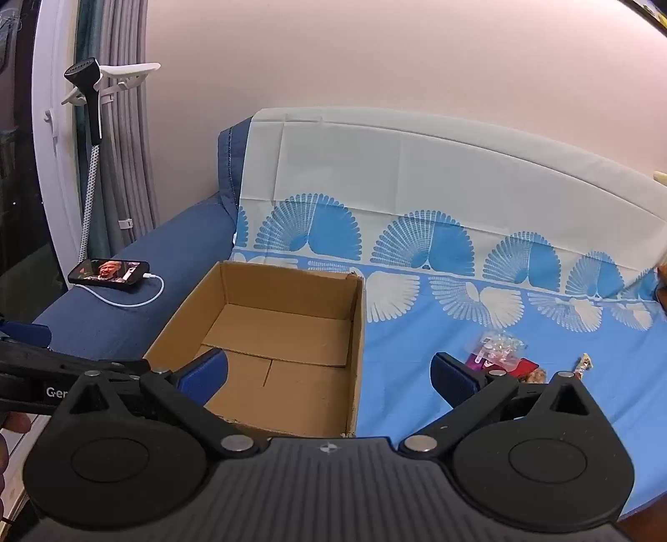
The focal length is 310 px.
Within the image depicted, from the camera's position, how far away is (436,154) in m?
0.713

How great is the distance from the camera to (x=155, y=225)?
110.5 centimetres

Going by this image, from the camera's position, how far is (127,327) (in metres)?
0.412

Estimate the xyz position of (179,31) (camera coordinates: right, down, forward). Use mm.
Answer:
(-538, -885, 747)

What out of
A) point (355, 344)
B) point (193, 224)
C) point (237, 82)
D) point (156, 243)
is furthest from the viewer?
point (237, 82)

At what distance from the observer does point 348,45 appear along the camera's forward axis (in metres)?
0.742

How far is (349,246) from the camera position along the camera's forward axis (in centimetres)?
76.7

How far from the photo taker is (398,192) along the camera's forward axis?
2.450 ft

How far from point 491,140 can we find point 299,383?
0.742 metres

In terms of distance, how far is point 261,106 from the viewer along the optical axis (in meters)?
0.873

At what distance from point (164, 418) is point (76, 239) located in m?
1.284

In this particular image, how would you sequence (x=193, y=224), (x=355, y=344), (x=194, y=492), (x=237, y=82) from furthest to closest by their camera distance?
1. (x=237, y=82)
2. (x=193, y=224)
3. (x=355, y=344)
4. (x=194, y=492)

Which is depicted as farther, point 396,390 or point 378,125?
point 378,125

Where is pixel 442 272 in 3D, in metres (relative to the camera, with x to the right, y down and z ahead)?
(0.288, -0.020, 0.761)

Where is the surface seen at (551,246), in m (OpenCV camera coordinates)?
(0.631, -0.095, 0.724)

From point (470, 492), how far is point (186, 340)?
1.658 ft

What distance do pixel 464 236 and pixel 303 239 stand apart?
1.353ft

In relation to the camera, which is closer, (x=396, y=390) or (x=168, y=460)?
(x=168, y=460)

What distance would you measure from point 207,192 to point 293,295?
676 mm

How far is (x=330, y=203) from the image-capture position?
0.765m

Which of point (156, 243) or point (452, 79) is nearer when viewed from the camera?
point (156, 243)

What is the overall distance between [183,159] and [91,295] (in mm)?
766

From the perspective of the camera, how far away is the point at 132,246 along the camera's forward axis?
22.81 inches
